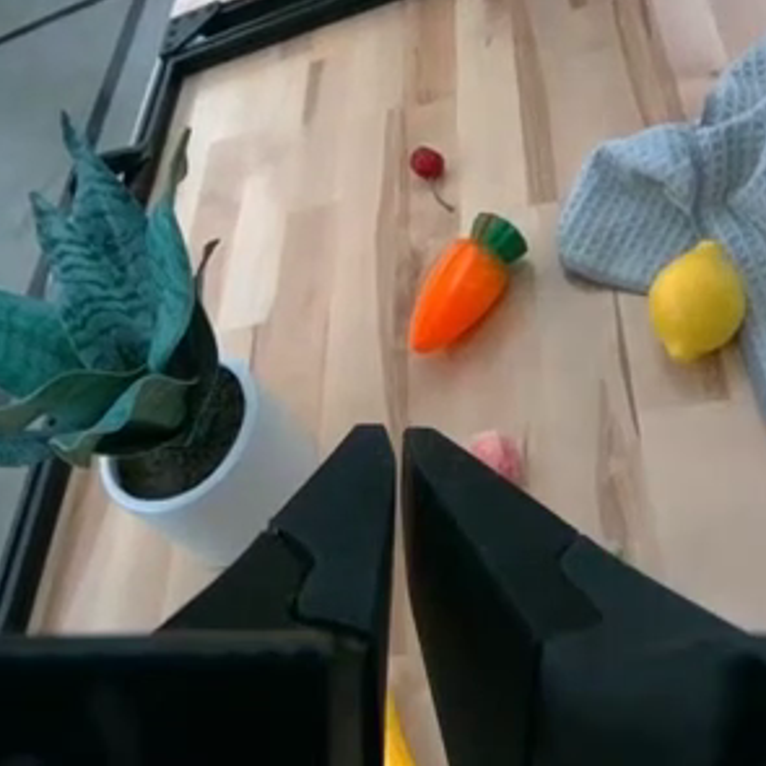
From where the picture was taken, the lemon @ (694, 297) is about 40 centimetres away.
To fit around the lemon @ (694, 297), the fingers should spread 4 centimetres.
